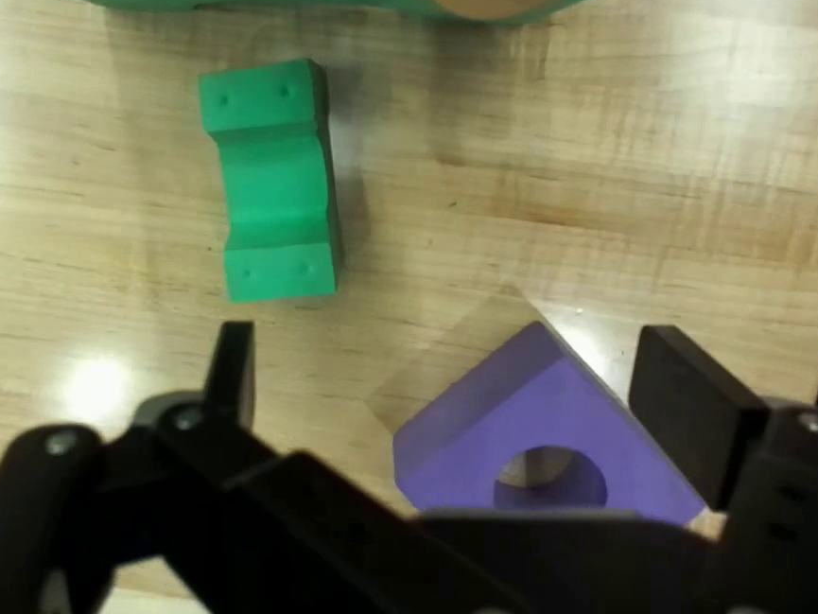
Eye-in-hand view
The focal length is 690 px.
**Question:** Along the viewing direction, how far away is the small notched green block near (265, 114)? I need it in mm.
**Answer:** 222 mm

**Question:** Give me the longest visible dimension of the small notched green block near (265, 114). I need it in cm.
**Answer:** 7.5 cm

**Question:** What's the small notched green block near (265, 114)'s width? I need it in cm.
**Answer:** 3.8 cm

